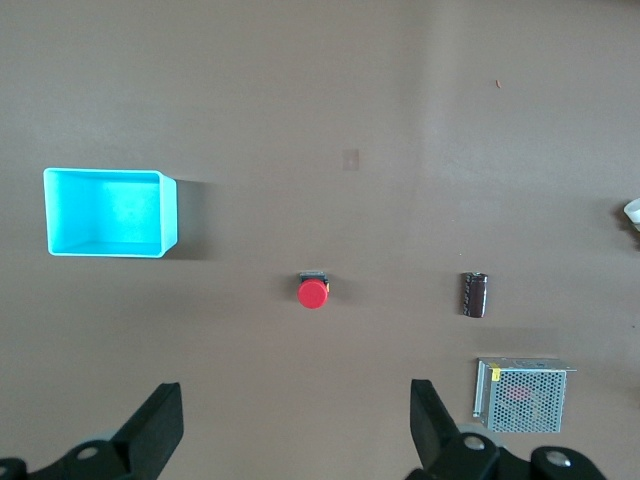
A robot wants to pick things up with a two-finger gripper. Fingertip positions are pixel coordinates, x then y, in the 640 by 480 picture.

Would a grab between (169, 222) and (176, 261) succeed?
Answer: No

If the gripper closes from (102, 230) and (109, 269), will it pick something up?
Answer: Yes

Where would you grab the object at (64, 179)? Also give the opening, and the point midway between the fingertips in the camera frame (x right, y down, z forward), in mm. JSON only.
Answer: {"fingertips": [[117, 240], [118, 260]], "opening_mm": 27, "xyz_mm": [-273, 8, 513]}

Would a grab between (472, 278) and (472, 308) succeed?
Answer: No

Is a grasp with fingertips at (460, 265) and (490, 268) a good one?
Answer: No

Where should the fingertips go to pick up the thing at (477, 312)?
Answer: [[457, 292], [487, 294]]

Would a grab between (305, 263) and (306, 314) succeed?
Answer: Yes

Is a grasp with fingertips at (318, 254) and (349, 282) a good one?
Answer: No

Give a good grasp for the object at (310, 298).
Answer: [[291, 288], [334, 289]]

